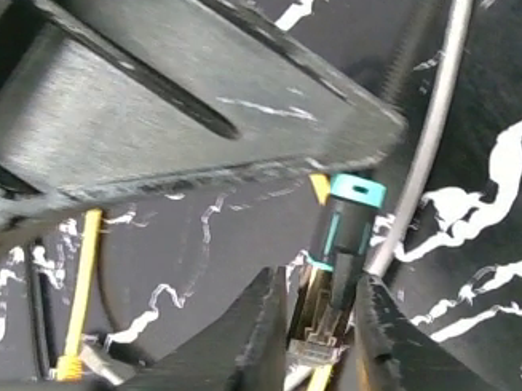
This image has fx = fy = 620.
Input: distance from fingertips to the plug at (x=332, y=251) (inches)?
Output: About 0.6 inches
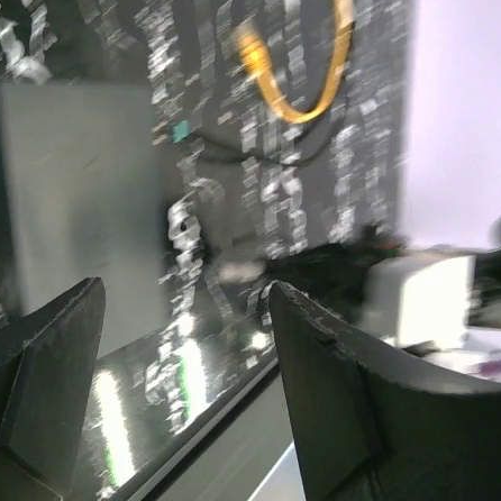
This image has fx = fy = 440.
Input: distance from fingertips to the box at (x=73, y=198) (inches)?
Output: About 4.4 inches
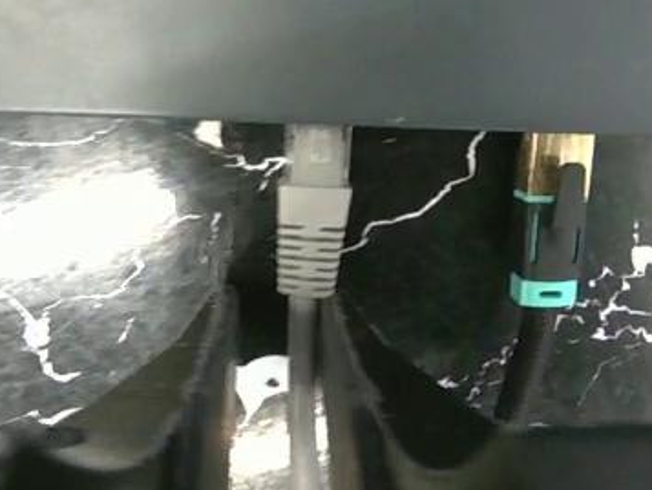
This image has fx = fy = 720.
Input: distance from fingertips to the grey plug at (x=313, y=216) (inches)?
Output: About 1.0 inches
